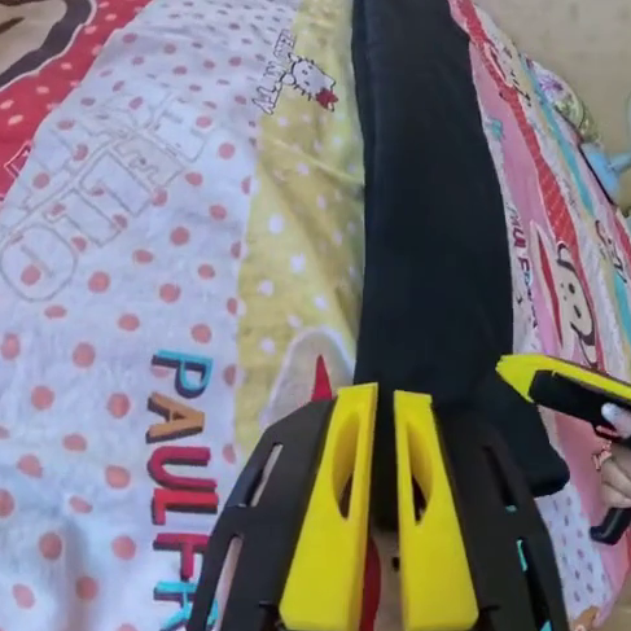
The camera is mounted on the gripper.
- estimated 3D distance, the spot at pixel (x=499, y=283) to the spot at pixel (x=179, y=154): 23.9 cm.
- estimated 3D distance, the spot at pixel (x=516, y=139) to the spot at pixel (x=128, y=385): 71.5 cm.
- estimated 3D distance, the spot at pixel (x=367, y=87) to the spot at pixel (x=108, y=281): 26.9 cm.
- the spot at pixel (x=367, y=87) depth value: 29.1 cm.
- farther item, the spot at pixel (x=179, y=154) vs the spot at pixel (x=530, y=154): The spot at pixel (x=530, y=154).
- depth to the spot at pixel (x=108, y=281): 13.2 cm.
- the spot at pixel (x=499, y=283) depth from viewpoint: 27.0 cm.
- foreground pick, the spot at pixel (x=128, y=385) vs the spot at pixel (x=516, y=139): The spot at pixel (x=128, y=385).
